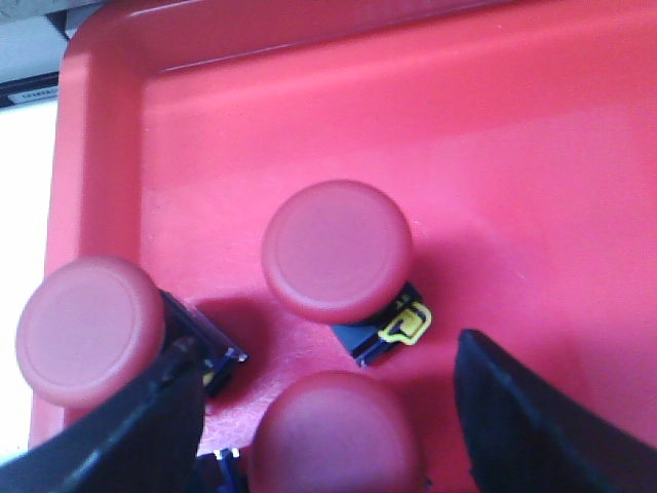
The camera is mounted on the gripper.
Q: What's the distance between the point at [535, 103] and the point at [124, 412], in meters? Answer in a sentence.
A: The real-world distance between the point at [535, 103] and the point at [124, 412] is approximately 0.202 m.
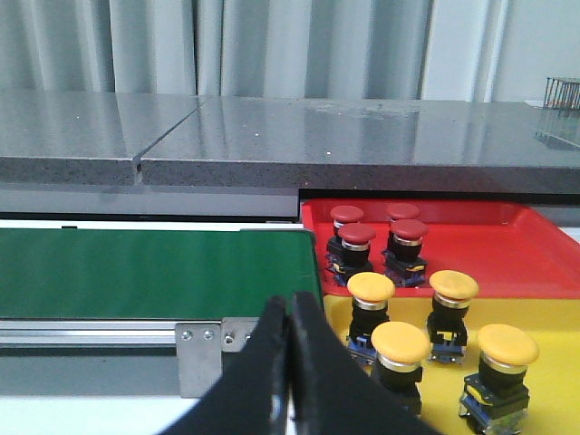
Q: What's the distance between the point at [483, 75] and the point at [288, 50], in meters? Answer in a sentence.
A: The real-world distance between the point at [483, 75] and the point at [288, 50] is approximately 0.514 m.
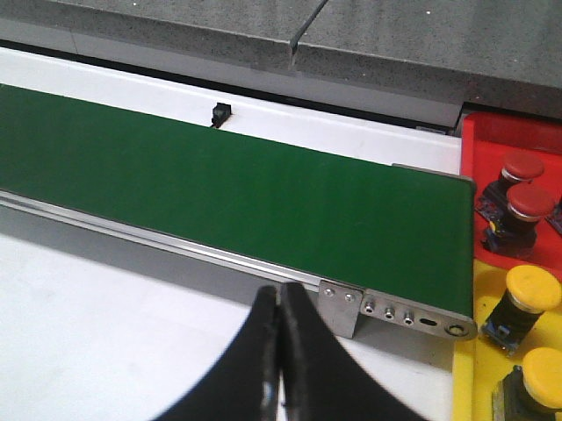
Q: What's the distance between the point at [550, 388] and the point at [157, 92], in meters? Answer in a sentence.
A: The real-world distance between the point at [550, 388] and the point at [157, 92] is approximately 0.576 m.
